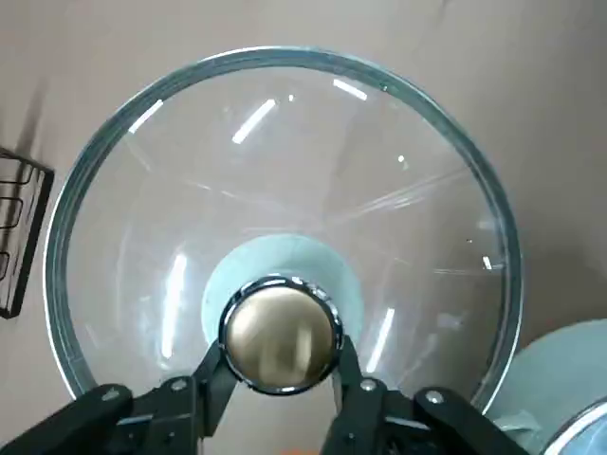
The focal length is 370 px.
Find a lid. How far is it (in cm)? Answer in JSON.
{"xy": [358, 220], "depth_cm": 20.9}
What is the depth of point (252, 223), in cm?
20.7
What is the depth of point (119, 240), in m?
0.19
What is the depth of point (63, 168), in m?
0.50
